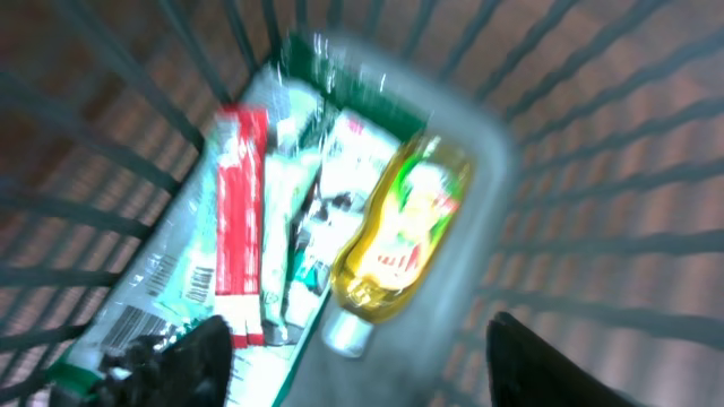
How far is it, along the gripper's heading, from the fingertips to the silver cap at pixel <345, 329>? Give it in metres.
0.119 m.
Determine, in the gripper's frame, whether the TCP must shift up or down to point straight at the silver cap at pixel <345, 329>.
Down.
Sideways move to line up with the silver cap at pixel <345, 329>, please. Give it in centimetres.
1.1 cm to the left.
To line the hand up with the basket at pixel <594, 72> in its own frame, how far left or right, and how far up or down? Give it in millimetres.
142 mm to the right / 47 mm up.
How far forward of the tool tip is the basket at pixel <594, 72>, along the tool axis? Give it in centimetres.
16.4 cm.
